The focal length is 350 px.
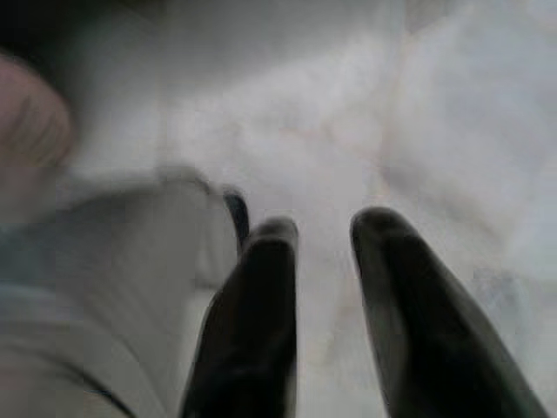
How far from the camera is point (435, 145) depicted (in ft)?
2.008

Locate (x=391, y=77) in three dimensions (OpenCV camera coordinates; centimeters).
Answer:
(19.5, -22.1, 60.6)

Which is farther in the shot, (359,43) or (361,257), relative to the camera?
(359,43)

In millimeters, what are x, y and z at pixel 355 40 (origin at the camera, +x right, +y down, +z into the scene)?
(133, -283, 603)

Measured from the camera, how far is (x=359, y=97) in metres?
0.609

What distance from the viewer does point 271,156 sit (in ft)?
2.024

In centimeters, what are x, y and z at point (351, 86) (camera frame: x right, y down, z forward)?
(12.6, -20.5, 60.8)

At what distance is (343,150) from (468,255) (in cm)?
29.2

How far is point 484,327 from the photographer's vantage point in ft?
0.201

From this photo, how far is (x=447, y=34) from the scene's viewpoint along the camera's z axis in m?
0.599

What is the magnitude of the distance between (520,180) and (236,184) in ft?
1.632

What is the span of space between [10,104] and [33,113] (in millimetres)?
36

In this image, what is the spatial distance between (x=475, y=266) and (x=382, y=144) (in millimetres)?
276

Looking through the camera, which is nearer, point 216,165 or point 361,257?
point 361,257

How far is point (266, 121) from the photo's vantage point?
614 mm

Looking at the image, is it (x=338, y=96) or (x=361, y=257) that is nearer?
(x=361, y=257)

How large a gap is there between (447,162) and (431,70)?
0.162 metres

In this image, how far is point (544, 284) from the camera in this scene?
0.621 meters

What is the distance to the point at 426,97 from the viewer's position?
1.990 ft

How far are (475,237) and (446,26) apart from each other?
0.369m

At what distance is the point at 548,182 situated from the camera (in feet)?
2.007
